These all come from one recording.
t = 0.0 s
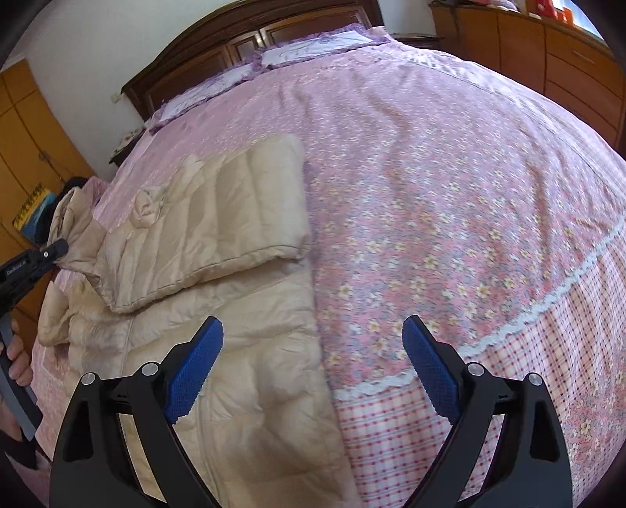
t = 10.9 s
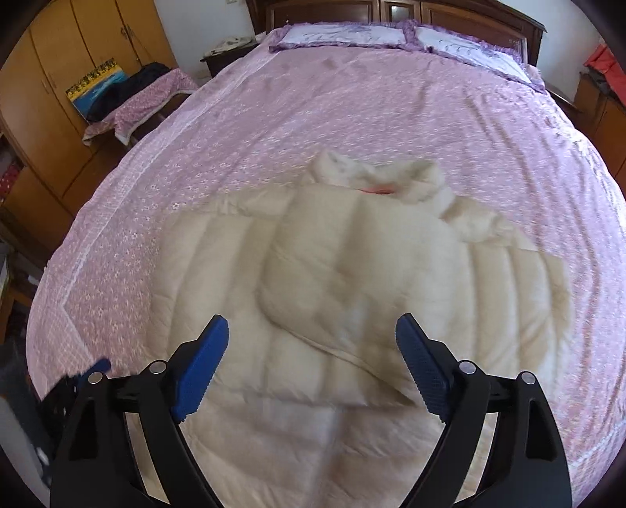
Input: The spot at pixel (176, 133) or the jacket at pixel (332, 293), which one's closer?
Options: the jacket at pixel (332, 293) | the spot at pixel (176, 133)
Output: the jacket at pixel (332, 293)
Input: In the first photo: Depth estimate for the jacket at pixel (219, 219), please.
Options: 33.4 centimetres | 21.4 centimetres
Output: 21.4 centimetres
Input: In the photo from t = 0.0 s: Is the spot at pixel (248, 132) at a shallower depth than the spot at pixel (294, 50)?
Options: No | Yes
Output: Yes
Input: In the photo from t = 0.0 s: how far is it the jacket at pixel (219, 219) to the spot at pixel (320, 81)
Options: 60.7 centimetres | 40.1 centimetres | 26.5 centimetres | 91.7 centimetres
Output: 60.7 centimetres
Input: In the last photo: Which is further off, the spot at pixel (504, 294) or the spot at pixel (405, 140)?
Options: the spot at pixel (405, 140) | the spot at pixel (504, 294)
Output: the spot at pixel (405, 140)
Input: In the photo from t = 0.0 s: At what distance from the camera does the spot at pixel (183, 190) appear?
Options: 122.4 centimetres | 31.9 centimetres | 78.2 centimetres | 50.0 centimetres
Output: 31.9 centimetres
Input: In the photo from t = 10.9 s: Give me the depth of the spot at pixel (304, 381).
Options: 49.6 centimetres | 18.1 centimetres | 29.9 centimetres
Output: 18.1 centimetres
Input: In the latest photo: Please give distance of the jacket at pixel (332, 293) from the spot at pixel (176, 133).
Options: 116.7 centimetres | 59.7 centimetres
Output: 59.7 centimetres
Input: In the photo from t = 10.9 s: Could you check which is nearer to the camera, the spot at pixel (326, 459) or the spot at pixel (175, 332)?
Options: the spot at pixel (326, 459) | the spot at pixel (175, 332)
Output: the spot at pixel (326, 459)
